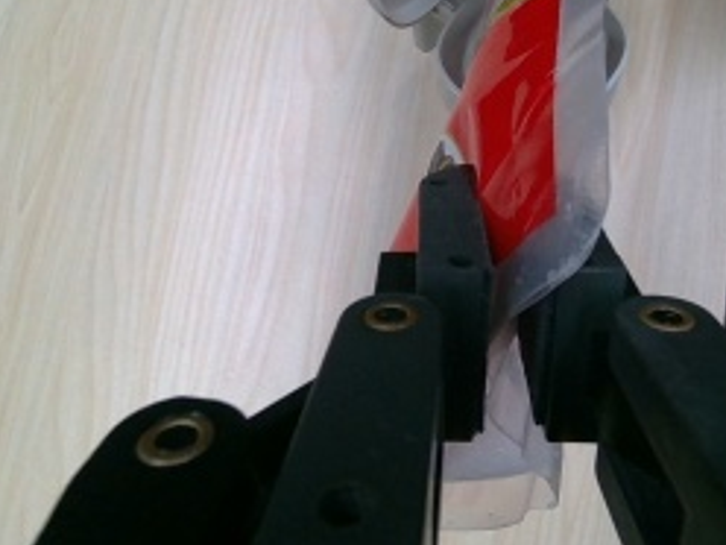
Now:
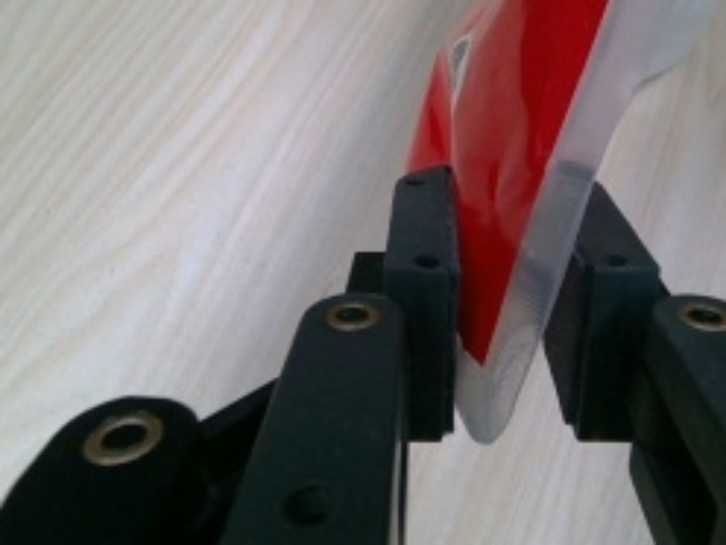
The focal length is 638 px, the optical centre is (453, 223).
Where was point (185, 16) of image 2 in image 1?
[215, 218]
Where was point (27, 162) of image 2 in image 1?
[162, 368]
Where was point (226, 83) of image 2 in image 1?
[263, 268]
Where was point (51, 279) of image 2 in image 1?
hidden
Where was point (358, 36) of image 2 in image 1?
[341, 196]
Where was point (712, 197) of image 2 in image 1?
[631, 258]
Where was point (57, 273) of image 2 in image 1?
hidden
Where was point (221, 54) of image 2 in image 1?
[251, 244]
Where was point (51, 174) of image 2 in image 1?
[180, 372]
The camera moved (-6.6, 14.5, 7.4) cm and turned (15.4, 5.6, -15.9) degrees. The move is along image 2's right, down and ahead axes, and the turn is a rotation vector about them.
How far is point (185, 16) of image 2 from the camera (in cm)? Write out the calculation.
In image 1: (215, 218)
Lens distortion: small
Without the rotation = (215, 218) rotated by (-15.4, -5.6, 15.9) degrees = (122, 315)
Shift in y = 315 − 16 = 299 px
Pixels from centre = 315 − 223 = 92 px
Depth = (focal length × move down − pixels from centre × move ahead) ÷ shift = (638 × 14.5 − 92 × 7.4) ÷ 299 = (9251 − 680.8) ÷ 299 = 8570.2 ÷ 299 = 28.7 cm
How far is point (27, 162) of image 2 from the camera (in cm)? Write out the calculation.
In image 1: (162, 368)
Lens distortion: small
Without the rotation = (162, 368) rotated by (-15.4, -5.6, 15.9) degrees = (-7, 465)
Shift in y = 465 − 162 = 303 px
Pixels from centre = 465 − 223 = 242 px
Depth = (focal length × move down − pixels from centre × move ahead) ÷ shift = (638 × 14.5 − 242 × 7.4) ÷ 303 = (9251 − 1790.8) ÷ 303 = 7460.2 ÷ 303 = 24.6 cm
